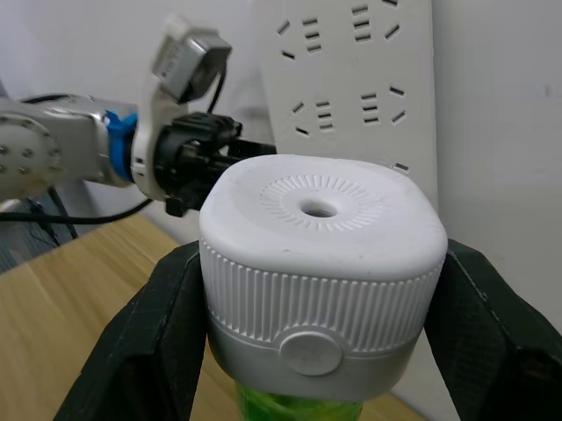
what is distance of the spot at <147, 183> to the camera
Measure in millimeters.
about 231 millimeters
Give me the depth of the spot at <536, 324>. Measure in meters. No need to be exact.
about 0.06 meters
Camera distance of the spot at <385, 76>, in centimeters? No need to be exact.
about 19 centimeters
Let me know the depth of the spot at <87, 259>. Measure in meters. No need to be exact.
about 0.58 meters
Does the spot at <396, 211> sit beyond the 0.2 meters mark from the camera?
no
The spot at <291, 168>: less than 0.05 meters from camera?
no
